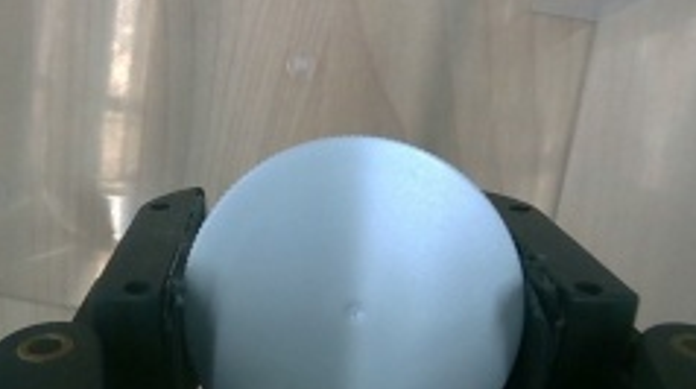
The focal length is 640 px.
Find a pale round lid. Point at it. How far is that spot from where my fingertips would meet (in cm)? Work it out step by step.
Where the fingertips would meet: at (343, 263), depth: about 11.2 cm
Pale round lid: at (355, 302), depth: about 8.4 cm
Forward = object depth - fingertip depth = 8.4 - 11.2 = -2.8 cm
Right of the fingertips: about -0.1 cm
Down from the fingertips: about 0.5 cm
Distance = sqrt(forward^2 + right^2 + down^2) = sqrt((-2.8)^2 + (-0.1)^2 + 0.5^2) = 2.8 cm
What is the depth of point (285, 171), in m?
0.086
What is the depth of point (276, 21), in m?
0.156
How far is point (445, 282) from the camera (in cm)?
8.5
